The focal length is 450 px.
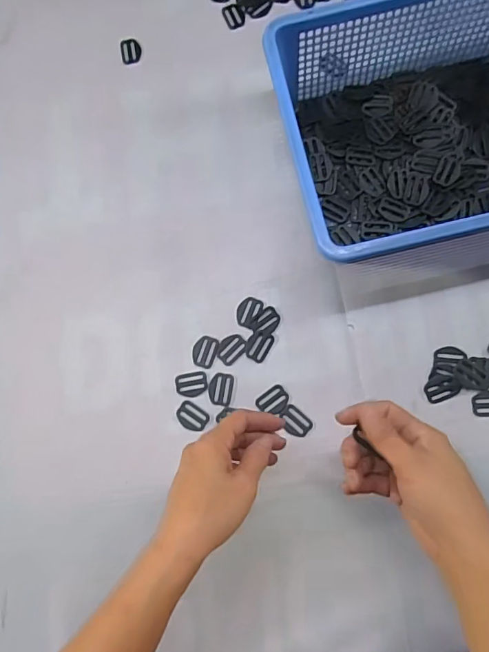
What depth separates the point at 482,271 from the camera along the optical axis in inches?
18.23

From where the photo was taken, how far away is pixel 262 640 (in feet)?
1.36

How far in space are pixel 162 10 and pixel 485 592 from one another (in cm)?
64.0

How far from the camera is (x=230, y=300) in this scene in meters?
0.47

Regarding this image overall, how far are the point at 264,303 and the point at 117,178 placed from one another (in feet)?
0.72

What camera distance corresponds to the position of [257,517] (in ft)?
1.42

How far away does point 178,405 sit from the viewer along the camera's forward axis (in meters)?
0.46

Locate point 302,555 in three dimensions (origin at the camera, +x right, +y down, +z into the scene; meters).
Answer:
(0.055, 0.217, 0.428)

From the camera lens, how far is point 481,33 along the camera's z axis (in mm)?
461

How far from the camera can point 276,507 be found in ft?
1.43

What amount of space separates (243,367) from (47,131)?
349 mm

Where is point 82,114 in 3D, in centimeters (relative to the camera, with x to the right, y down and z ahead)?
(-18.4, -24.1, 51.5)

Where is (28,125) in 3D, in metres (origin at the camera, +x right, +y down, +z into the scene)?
(-0.246, -0.229, 0.515)

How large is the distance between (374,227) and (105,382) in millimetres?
325

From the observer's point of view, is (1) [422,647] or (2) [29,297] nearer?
(1) [422,647]

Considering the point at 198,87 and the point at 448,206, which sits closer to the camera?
the point at 448,206

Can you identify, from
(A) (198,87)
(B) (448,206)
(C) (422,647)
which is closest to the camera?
(C) (422,647)

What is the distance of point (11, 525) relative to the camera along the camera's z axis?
17.59 inches

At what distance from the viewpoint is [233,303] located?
18.65 inches

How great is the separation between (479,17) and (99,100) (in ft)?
1.34

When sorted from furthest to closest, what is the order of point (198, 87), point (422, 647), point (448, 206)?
1. point (198, 87)
2. point (448, 206)
3. point (422, 647)

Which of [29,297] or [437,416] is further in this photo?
[29,297]

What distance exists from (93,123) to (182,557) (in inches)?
18.16
